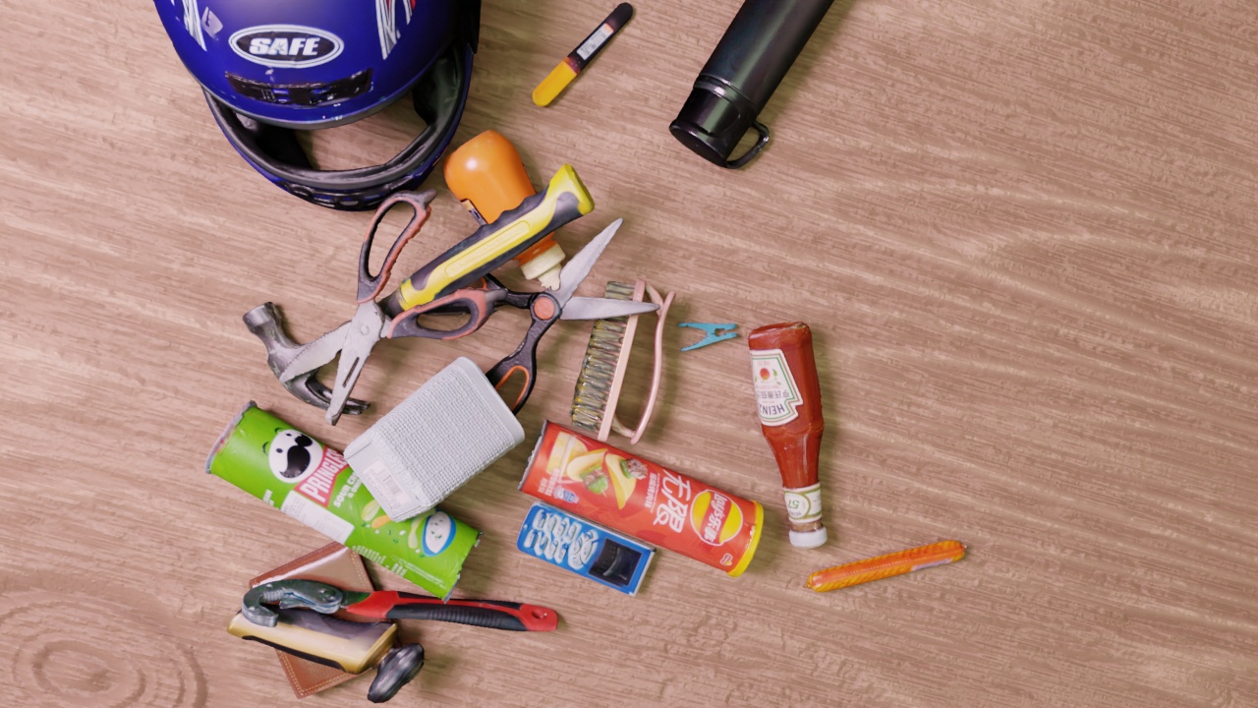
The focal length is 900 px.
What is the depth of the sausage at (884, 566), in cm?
86.0
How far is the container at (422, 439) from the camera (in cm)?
76.0
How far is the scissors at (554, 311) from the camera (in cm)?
78.4
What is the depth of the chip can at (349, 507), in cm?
79.1
